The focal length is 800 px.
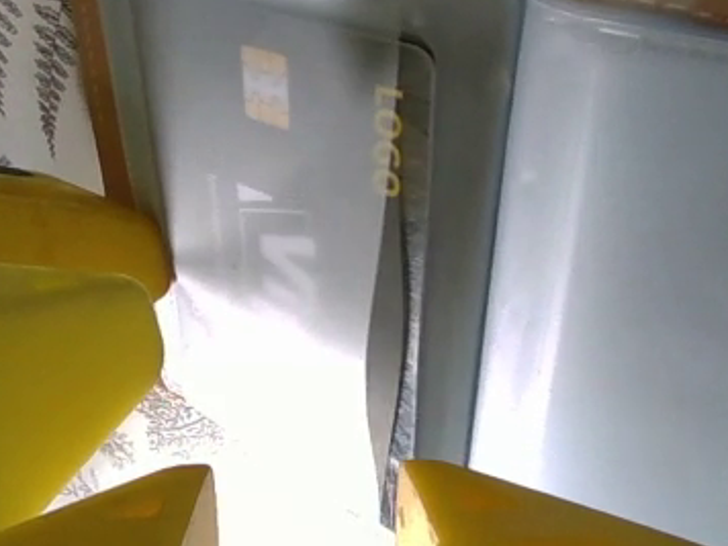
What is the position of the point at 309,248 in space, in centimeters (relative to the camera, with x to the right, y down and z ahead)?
(-0.9, -0.4, 12.5)

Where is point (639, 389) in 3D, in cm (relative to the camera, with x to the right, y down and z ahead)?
(3.5, 1.5, 10.7)

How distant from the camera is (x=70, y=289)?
0.338 feet

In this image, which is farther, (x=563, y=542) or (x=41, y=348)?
(x=41, y=348)

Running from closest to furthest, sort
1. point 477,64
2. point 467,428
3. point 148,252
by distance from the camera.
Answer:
point 477,64, point 467,428, point 148,252

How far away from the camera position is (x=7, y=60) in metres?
0.163

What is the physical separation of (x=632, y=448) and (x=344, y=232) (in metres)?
0.049

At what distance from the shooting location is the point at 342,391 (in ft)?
0.454

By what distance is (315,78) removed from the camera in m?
0.109

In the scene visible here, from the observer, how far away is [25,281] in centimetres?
10.2

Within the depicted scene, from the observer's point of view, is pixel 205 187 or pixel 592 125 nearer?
pixel 592 125

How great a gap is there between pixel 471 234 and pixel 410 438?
0.042 m

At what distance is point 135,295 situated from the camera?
10.9 centimetres

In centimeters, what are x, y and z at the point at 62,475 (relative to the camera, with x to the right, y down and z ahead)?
(-3.9, 2.6, 10.3)

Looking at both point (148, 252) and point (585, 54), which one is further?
point (148, 252)

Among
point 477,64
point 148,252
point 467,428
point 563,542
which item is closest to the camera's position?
point 563,542

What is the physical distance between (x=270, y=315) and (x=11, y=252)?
0.049m

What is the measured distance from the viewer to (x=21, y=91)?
16.5cm

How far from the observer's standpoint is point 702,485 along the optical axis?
10.7cm

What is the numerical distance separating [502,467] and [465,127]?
5.6 centimetres

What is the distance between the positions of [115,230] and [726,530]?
10.6cm

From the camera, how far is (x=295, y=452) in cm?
16.0

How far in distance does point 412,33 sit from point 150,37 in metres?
0.052
